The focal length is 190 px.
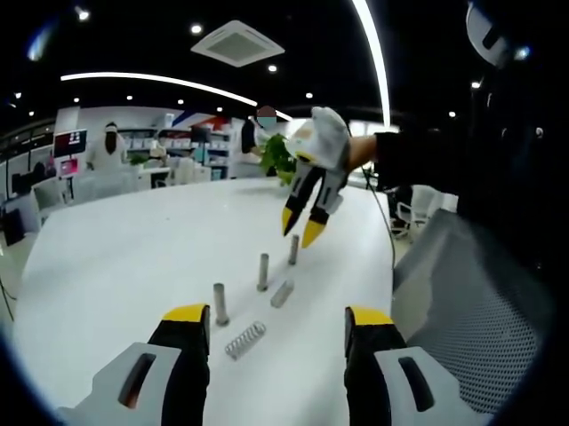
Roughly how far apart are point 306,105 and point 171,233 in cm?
476.6

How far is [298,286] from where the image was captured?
28.3cm

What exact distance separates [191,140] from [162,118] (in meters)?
1.02

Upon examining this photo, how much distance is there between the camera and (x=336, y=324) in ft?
0.68

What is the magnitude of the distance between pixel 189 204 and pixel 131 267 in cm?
46.7

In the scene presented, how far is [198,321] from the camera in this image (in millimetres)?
82

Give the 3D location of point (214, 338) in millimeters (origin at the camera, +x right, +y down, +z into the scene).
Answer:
(-76, 131, 167)

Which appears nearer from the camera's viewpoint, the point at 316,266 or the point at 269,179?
the point at 316,266

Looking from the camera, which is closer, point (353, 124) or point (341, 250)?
point (341, 250)

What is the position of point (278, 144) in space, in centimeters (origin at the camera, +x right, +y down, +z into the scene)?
(-2.5, -39.0, 92.2)

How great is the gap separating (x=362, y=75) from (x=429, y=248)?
3497 mm

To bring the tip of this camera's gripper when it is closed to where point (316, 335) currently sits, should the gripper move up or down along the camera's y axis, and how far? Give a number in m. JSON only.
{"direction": "down", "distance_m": 0.079}

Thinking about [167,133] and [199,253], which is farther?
[167,133]

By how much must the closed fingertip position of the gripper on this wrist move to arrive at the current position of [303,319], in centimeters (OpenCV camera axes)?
(2.2, 6.9, 10.0)

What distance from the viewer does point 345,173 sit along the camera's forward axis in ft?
0.83

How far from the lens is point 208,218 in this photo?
54.0 centimetres

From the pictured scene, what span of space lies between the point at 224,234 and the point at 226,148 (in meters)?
4.69

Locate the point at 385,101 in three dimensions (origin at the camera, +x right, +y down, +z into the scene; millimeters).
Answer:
(2043, -2370, 2824)

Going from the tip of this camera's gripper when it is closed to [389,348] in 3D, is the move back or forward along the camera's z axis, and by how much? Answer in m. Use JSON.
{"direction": "back", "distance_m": 0.058}

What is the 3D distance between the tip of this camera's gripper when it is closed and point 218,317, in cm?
11.6

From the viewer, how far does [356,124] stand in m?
3.94

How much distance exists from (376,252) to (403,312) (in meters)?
0.21

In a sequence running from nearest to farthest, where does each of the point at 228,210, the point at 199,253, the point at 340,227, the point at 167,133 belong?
the point at 199,253
the point at 340,227
the point at 228,210
the point at 167,133

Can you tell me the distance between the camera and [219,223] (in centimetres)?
51.8

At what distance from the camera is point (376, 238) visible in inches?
20.54

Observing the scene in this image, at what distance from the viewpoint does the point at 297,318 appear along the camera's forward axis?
21.7cm

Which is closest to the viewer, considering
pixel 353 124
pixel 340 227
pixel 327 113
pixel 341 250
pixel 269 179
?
pixel 327 113
